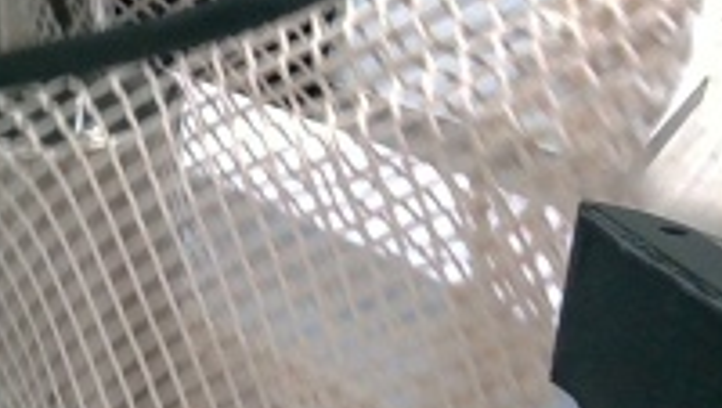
> Of the spot at pixel x=684, y=204 and the spot at pixel x=196, y=19, which is a longer way from the camera? Tell me briefly.
The spot at pixel x=684, y=204 is further away.
> Estimate depth: the spot at pixel x=193, y=196. (Unit: mm) Tell me briefly.
Looks like 157 mm.
> How far is the spot at pixel x=290, y=1 from where the picture was taken? (Unit: mm) Tell me briefly.
I'd estimate 135 mm.
> From the camera, how far is the spot at pixel x=427, y=175? (Unit: mm) Tell me briefly.
Its depth is about 143 mm.
> How far is the spot at pixel x=290, y=1 away from the spot at pixel x=359, y=240? (Unit: mm) Tell me briefly.
I'd say 46 mm.
> How long would a straight line from the spot at pixel x=196, y=19 to the spot at pixel x=19, y=352 be? (Unit: mm) Tell me briefly.
Straight line: 90 mm.
